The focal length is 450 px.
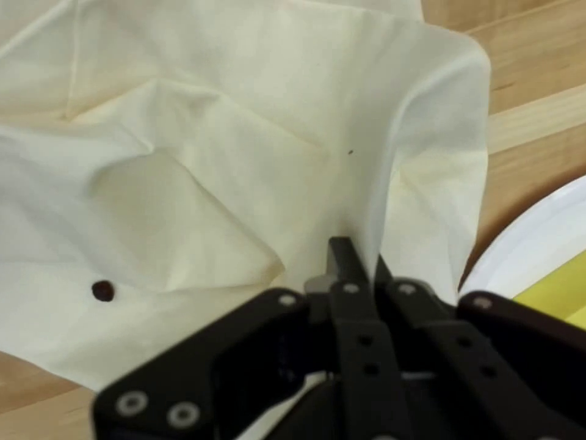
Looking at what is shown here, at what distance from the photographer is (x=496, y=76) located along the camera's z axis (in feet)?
0.84

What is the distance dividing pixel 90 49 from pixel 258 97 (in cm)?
7.9

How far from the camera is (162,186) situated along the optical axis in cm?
22.7

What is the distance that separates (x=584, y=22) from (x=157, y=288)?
0.28 meters

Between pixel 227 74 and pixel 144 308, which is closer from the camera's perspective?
pixel 227 74

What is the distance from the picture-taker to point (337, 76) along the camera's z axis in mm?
199

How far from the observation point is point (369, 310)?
117 mm

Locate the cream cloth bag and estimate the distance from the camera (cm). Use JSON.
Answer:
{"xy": [225, 183], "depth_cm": 22.2}

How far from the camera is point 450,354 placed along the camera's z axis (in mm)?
94

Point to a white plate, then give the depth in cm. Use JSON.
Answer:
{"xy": [572, 201], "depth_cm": 31.2}

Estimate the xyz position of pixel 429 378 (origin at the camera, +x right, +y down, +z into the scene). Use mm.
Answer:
(29, 34, 96)

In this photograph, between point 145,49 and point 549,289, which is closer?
point 145,49

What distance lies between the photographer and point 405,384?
0.290 ft

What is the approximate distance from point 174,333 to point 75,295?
0.06 m

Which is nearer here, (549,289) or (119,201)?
(119,201)

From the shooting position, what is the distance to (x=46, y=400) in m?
0.33

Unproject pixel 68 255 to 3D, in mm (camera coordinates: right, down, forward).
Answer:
(-121, 19, 236)

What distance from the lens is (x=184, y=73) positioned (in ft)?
0.68

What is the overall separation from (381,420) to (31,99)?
211 millimetres
